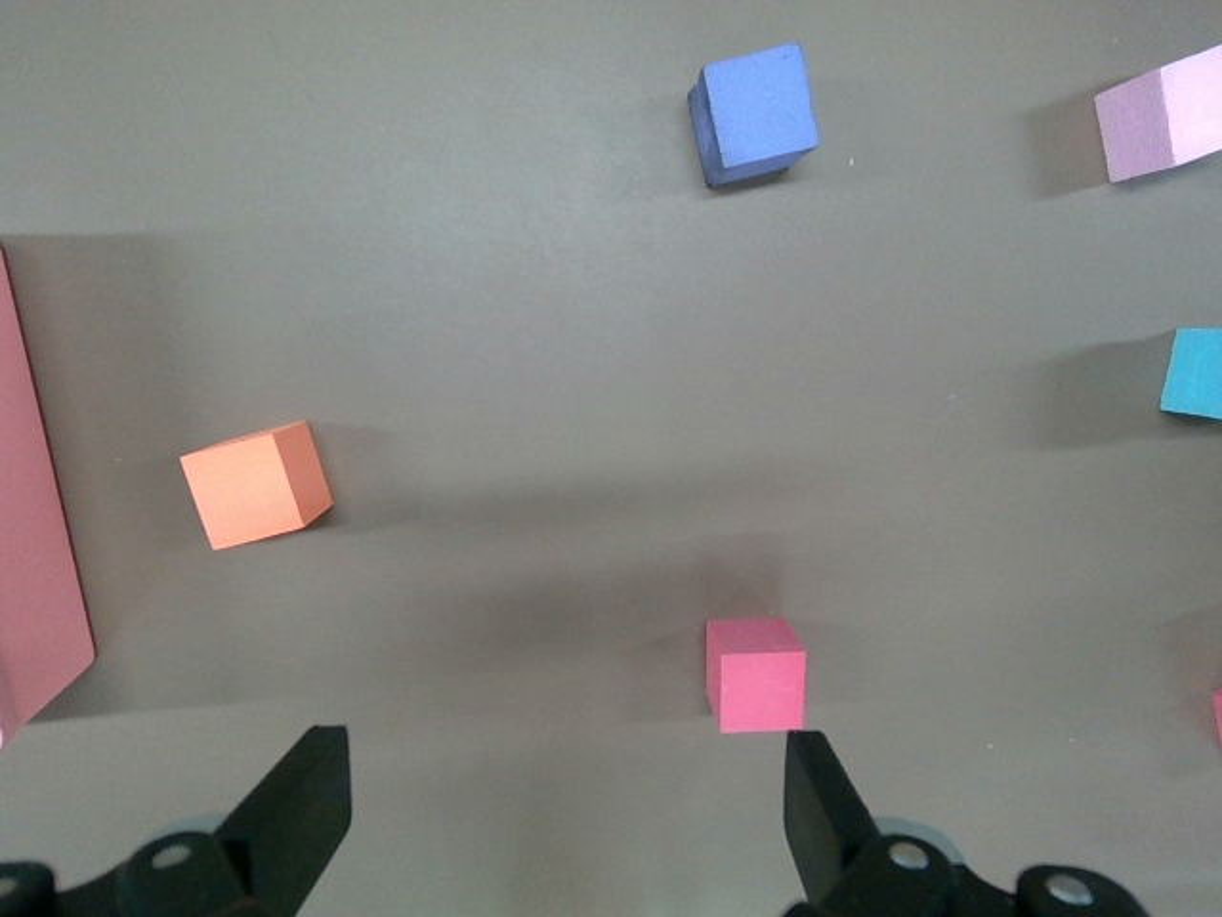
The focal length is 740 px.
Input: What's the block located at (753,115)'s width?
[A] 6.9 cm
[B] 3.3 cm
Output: A
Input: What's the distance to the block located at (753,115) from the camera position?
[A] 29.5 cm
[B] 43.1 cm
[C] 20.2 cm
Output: B
